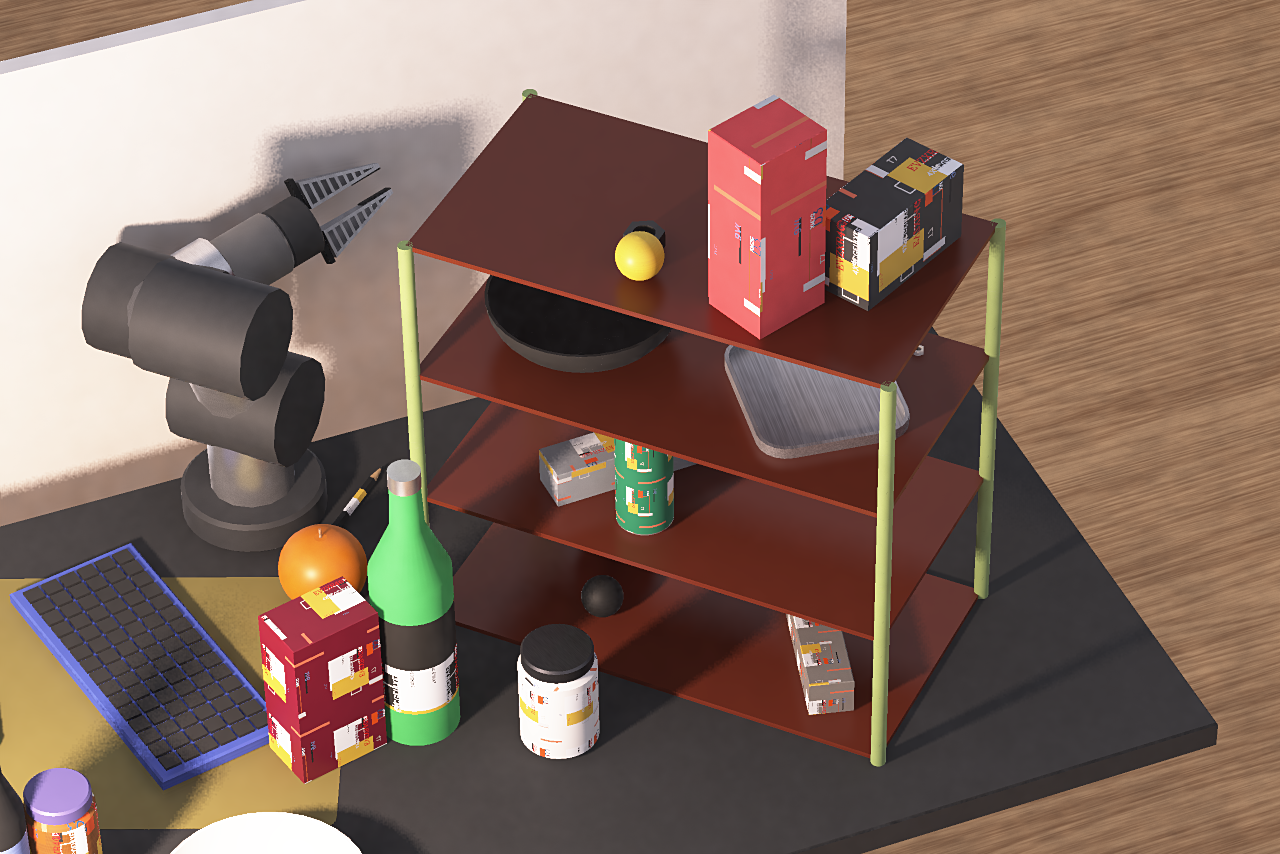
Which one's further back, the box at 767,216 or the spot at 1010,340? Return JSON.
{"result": "spot at 1010,340"}

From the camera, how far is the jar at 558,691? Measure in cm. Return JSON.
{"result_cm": 418}

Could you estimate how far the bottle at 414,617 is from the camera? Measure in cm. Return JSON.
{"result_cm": 416}

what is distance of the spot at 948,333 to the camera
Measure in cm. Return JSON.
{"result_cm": 568}

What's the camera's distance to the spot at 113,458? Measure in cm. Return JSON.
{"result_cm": 473}

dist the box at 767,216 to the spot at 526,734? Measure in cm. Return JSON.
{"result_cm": 60}

